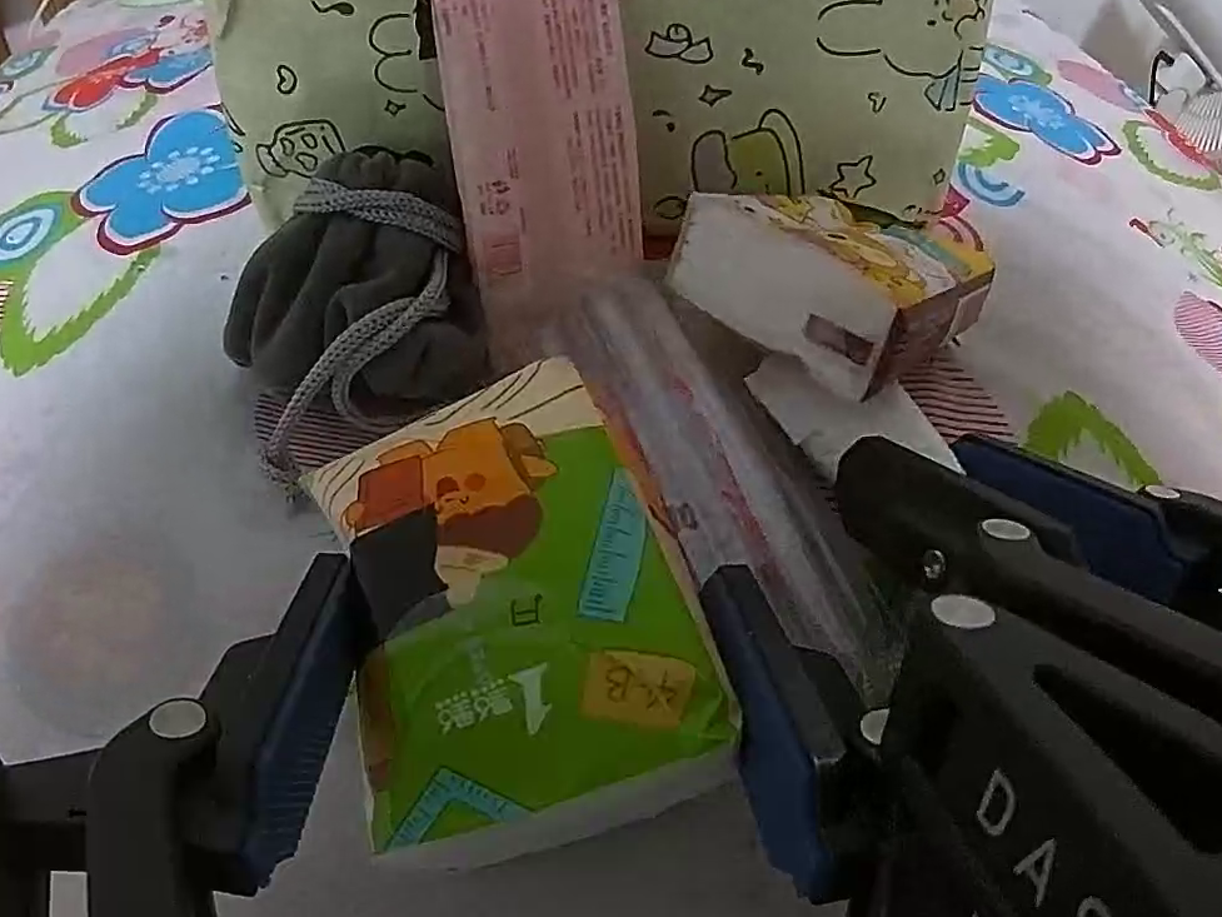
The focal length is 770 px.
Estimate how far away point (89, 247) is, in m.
0.230
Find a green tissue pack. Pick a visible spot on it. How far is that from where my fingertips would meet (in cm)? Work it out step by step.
Where the fingertips would meet: pixel (524, 575), depth ≈ 13.1 cm
Green tissue pack: pixel (538, 639), depth ≈ 9.8 cm
Forward = object depth − fingertip depth = 9.8 − 13.1 = -3.3 cm
Right of the fingertips ≈ 0.2 cm
Down from the fingertips ≈ 0.1 cm
Straight-line distance = √(forward² + right² + down²) = √((-3.3)² + 0.2² + 0.1²) = 3.3 cm
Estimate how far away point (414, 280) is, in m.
0.161
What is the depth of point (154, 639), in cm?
13.4
